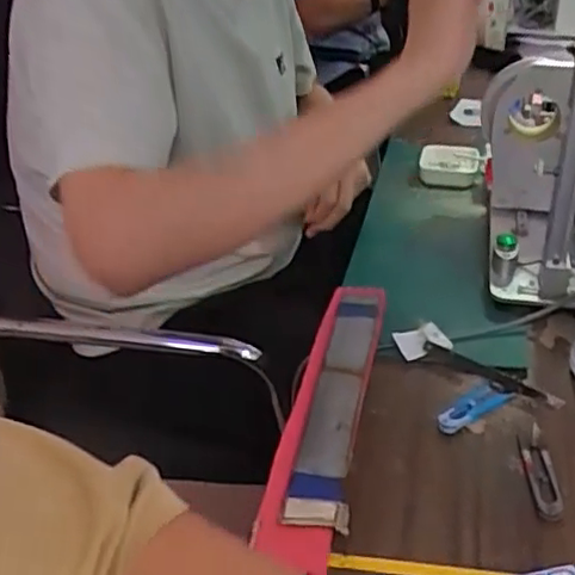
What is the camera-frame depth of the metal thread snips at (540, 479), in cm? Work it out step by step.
Edge pixels: (531, 443), (554, 521)
Actual size across the view: about 6.6 cm
Size in the image = sqrt((554 - 531)^2 + (521 - 443)^2) = 81 px
Focal length: about 740 px
Depth = focal length * actual size / size in the image = 740 * 6.6 / 81 = 60.3 cm
